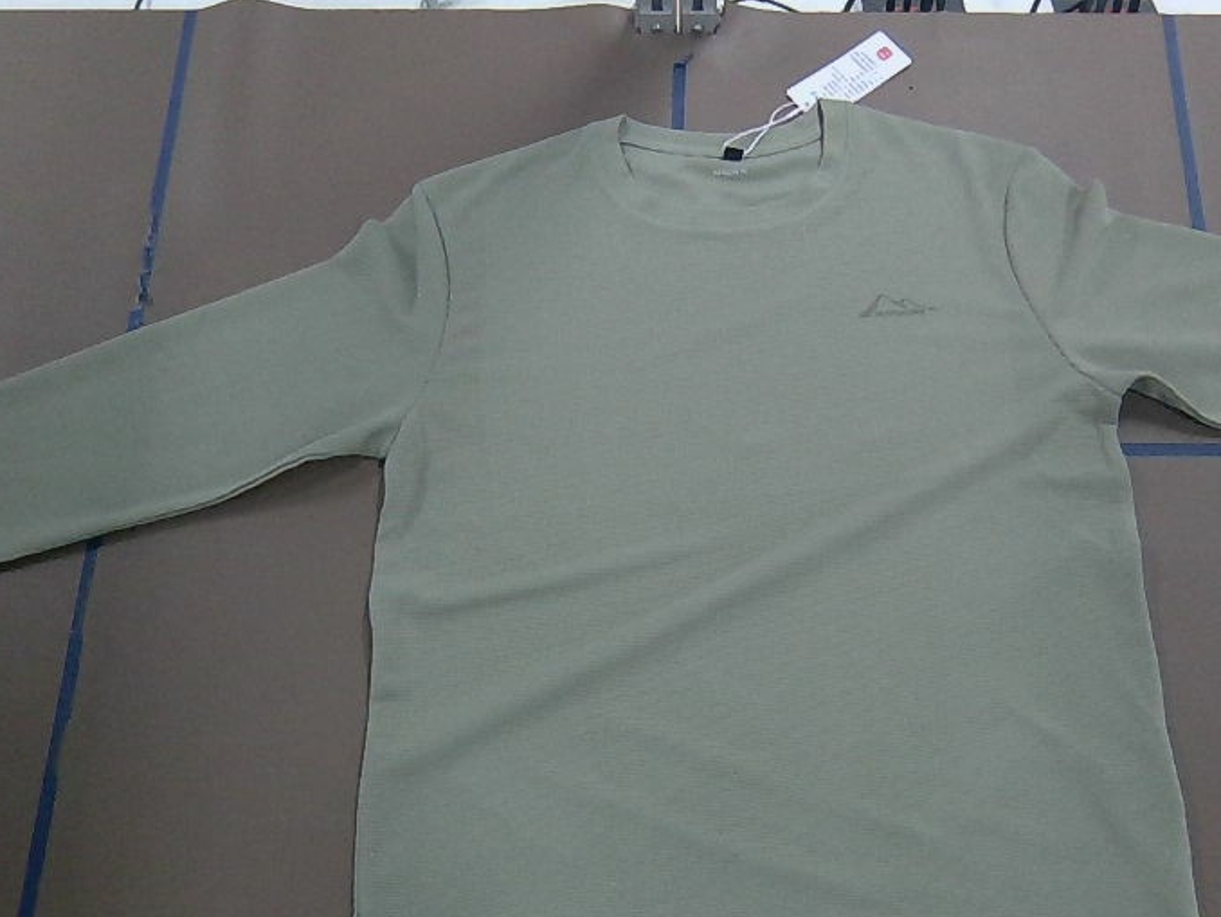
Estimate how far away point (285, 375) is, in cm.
91.8
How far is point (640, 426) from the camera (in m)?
0.904
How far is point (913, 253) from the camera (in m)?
0.962
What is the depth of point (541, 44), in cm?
102.8
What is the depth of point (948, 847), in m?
0.796
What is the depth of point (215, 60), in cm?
101.9
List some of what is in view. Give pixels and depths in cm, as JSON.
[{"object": "green long-sleeve shirt", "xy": [760, 633], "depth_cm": 85.4}, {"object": "white paper hang tag", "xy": [870, 65], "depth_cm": 102.4}]
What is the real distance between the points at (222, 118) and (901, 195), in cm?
53.5
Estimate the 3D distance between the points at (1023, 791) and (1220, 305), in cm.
40.7
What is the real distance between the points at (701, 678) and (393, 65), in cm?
57.9
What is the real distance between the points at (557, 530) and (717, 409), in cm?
14.7
